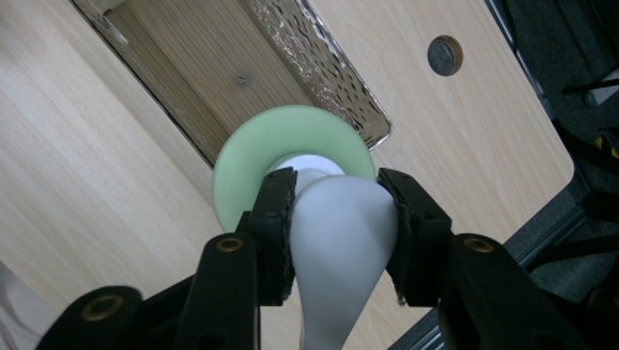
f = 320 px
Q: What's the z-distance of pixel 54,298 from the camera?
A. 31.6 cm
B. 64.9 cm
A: A.
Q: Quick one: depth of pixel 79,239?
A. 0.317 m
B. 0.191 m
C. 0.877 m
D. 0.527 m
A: A.
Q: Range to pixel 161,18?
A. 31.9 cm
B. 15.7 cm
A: A.
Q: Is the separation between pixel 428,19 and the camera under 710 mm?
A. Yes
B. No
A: A.
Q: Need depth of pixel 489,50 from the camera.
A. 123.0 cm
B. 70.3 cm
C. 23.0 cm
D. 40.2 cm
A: D.
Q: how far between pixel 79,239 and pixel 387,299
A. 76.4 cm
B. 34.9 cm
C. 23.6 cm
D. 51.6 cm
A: B.
